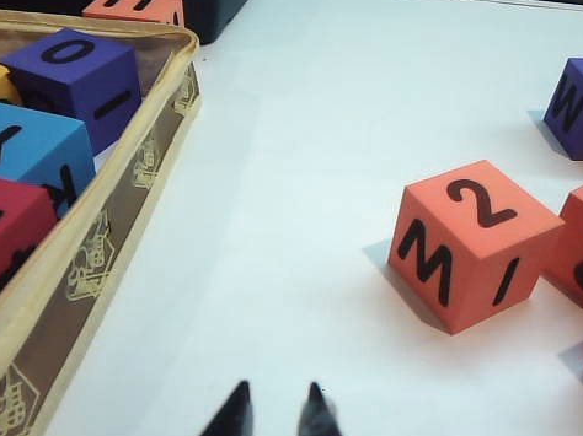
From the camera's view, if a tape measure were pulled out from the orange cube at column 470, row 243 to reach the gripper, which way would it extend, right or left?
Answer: Left.
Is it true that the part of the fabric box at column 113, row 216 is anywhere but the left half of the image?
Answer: No.
